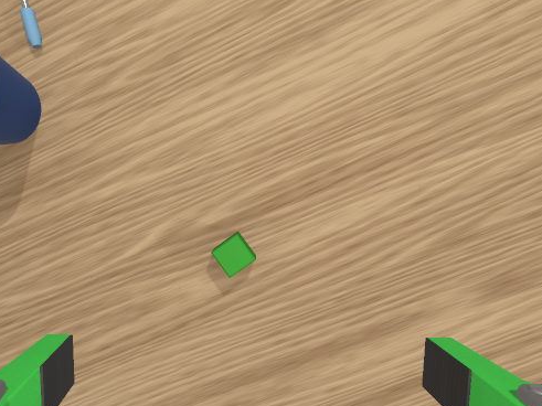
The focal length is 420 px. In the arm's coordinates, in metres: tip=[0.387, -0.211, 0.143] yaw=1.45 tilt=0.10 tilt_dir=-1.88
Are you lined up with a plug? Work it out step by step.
Plug: at (30, 24)
Spot straight below the gripper: (255, 252)
Error right in the image ~ -0.189 m
Error up in the image ~ 0.190 m
Image right, in the arm's axes = (cos(yaw), sin(yaw)) = (cos(1.45), sin(1.45)) = (0.121, 0.993)
Image up, in the arm's axes = (-sin(yaw), cos(yaw)) = (-0.993, 0.121)
Move = error right * image right + error up * image up = -0.189 * (0.121, 0.993) + 0.190 * (-0.993, 0.121) = (-0.212, -0.165) m
Goal = tip + move = (0.387, -0.211) + (-0.212, -0.165) = (0.175, -0.376) m
Length of the move = sqrt((-0.212)**2 + (-0.165)**2) = 0.269 m
Lined up (within 0.02 m)? 0.269 >= 0.02, so no
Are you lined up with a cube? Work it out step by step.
Cube: at (234, 254)
Spot straight below the gripper: (255, 252)
Error right in the image ~ -0.016 m
Error up in the image ~ 0.002 m
Image right, in the arm's axes = (cos(yaw), sin(yaw)) = (cos(1.45), sin(1.45)) = (0.121, 0.993)
Image up, in the arm's axes = (-sin(yaw), cos(yaw)) = (-0.993, 0.121)
Move = error right * image right + error up * image up = -0.016 * (0.121, 0.993) + 0.002 * (-0.993, 0.121) = (-0.004, -0.016) m
Goal = tip + move = (0.387, -0.211) + (-0.004, -0.016) = (0.383, -0.227) m
Length of the move = sqrt((-0.004)**2 + (-0.016)**2) = 0.016 m
Lined up (within 0.02 m)? 0.016 < 0.02, so yes
